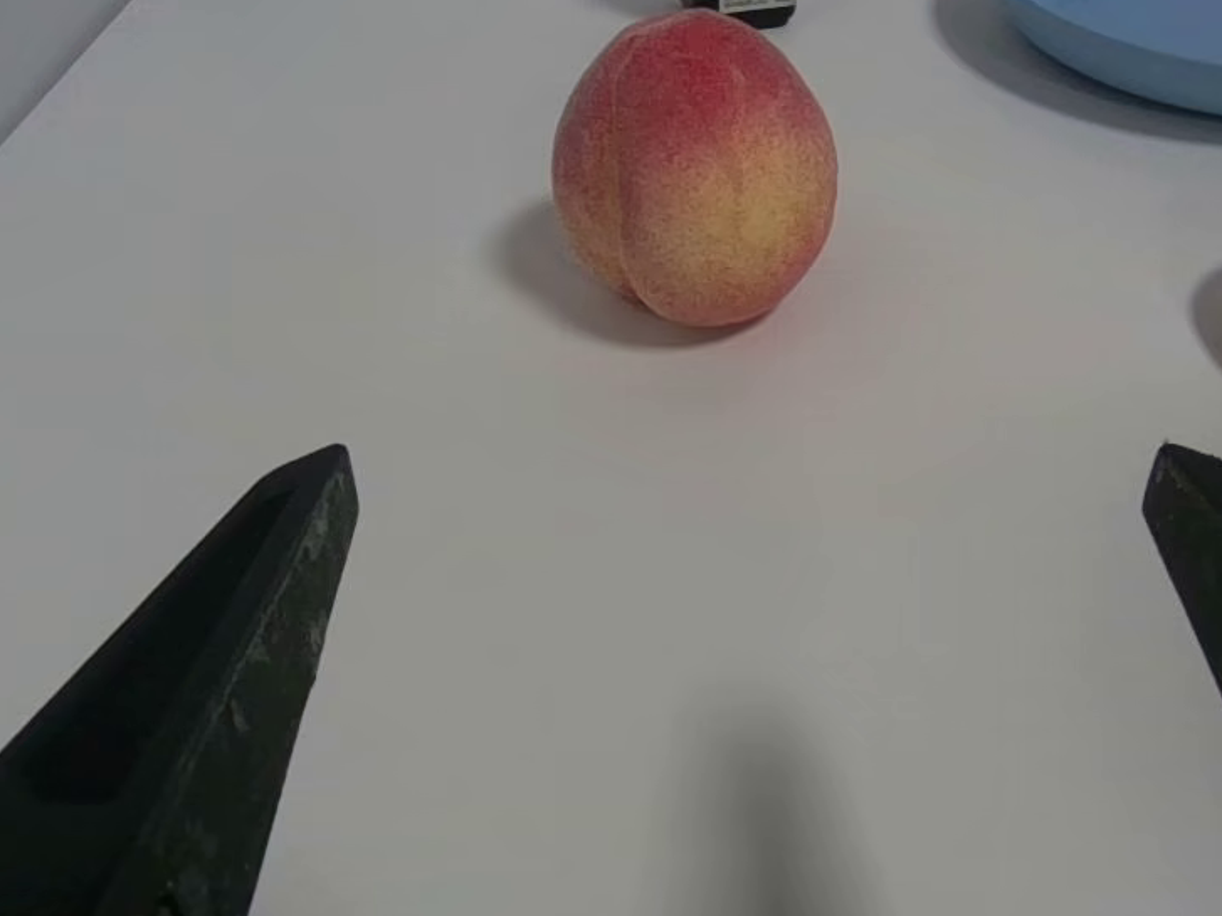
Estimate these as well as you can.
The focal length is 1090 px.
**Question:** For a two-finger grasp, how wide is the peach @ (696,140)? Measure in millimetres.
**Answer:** 70mm

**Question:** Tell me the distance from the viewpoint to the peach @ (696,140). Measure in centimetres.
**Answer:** 24.3cm

